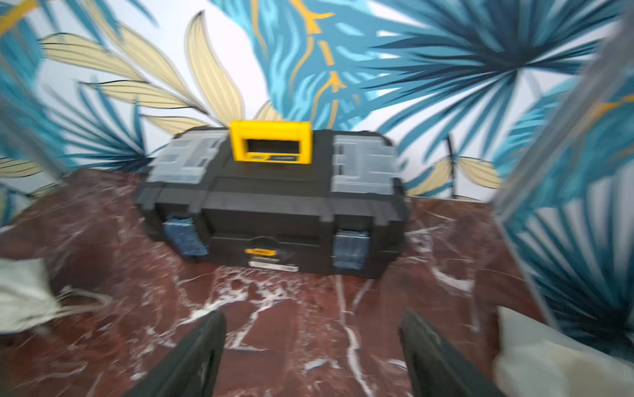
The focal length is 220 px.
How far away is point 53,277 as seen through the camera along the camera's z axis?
0.428 meters

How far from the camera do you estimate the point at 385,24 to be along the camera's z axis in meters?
0.352

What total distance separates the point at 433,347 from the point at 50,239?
0.743m

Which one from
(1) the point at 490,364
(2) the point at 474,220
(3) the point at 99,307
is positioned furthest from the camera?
(2) the point at 474,220

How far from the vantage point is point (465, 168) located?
0.502m

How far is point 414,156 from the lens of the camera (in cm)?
49.8

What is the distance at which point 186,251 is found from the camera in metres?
0.372

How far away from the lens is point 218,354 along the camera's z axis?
0.095 metres

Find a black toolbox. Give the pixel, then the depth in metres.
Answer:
(274,206), 0.304 metres

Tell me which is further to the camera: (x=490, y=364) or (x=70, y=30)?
(x=70, y=30)

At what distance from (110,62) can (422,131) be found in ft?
2.087

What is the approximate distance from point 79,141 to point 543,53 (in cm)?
100.8

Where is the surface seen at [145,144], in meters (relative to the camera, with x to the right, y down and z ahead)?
(-0.421, -0.119, 0.564)

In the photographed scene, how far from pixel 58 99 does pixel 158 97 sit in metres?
0.250

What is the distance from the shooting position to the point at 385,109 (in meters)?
0.438

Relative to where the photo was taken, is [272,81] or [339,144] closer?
[339,144]

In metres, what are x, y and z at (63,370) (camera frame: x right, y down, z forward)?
(-0.370, 0.244, 0.332)

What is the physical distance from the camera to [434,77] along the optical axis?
0.392 metres
